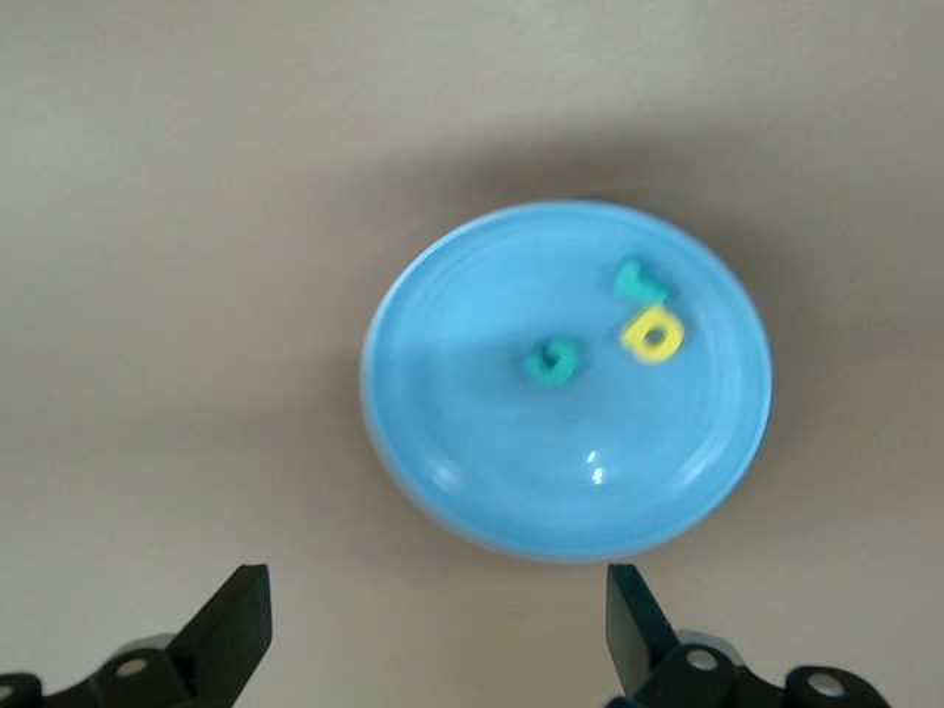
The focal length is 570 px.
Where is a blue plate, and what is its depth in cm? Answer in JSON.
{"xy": [472, 443], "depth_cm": 31.7}
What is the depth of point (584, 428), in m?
0.305
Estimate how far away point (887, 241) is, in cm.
25.0
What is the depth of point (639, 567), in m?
0.346
